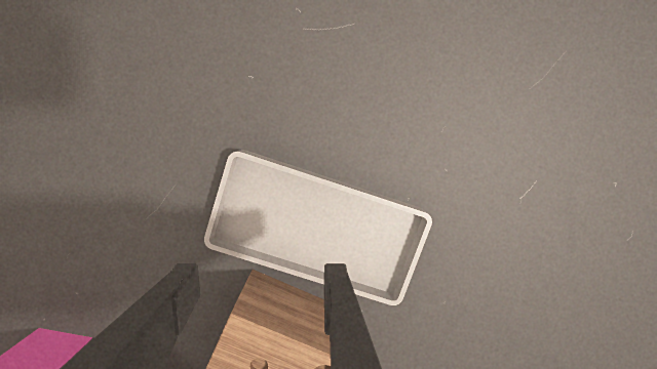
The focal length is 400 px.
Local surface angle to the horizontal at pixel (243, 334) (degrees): 0
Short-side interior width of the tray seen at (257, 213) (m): 0.057
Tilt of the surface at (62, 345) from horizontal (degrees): 90
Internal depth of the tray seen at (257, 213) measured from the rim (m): 0.013
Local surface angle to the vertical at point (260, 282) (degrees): 0
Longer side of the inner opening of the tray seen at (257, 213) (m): 0.122
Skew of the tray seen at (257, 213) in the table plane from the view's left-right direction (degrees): 18
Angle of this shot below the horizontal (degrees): 81
